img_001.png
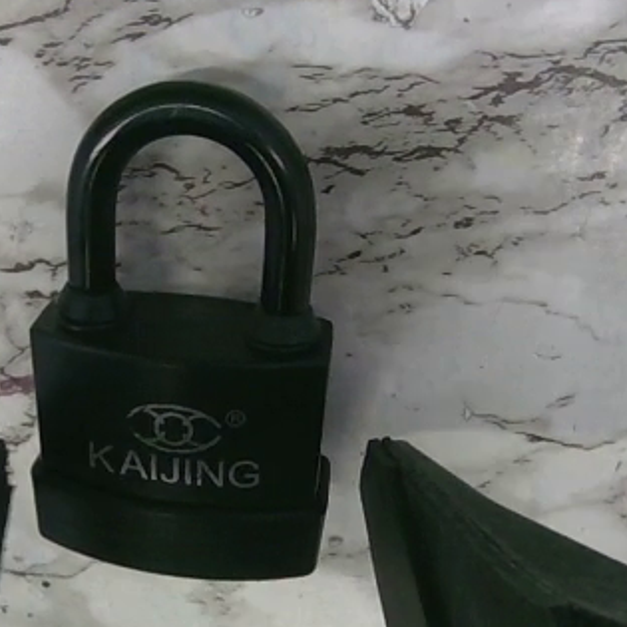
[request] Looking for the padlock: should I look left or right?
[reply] left
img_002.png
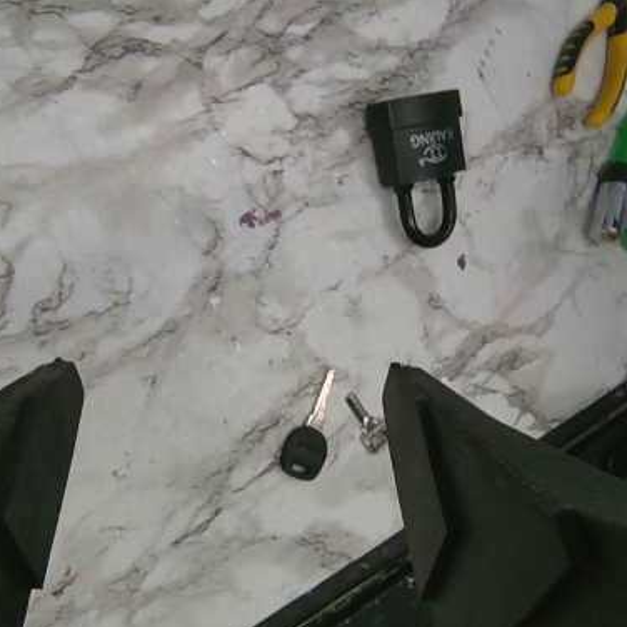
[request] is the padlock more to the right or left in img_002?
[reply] right
